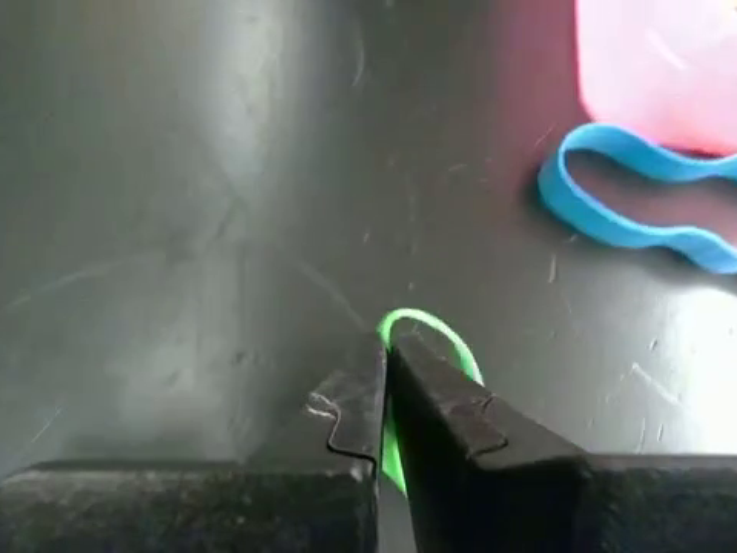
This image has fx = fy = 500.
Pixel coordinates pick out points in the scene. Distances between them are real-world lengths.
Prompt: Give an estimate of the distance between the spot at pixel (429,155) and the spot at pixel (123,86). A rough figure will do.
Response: approx 4 inches

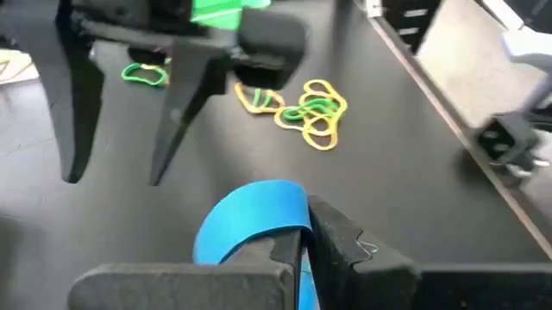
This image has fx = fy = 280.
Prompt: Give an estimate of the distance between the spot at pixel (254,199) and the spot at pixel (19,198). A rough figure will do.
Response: approx 13 inches

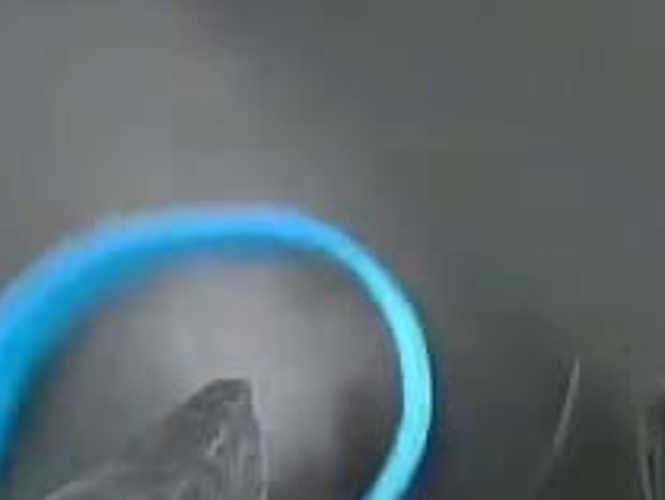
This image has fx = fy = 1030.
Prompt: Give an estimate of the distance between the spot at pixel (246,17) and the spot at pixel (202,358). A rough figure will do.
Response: approx 2 inches

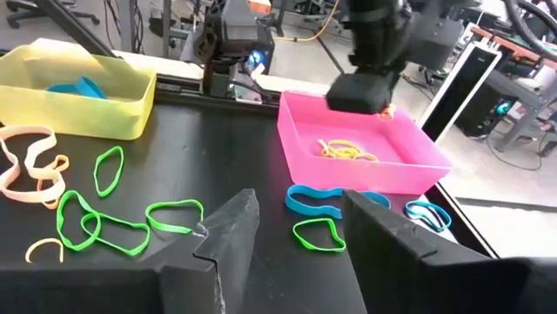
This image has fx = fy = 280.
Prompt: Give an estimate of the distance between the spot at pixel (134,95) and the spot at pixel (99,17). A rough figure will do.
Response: approx 121 inches

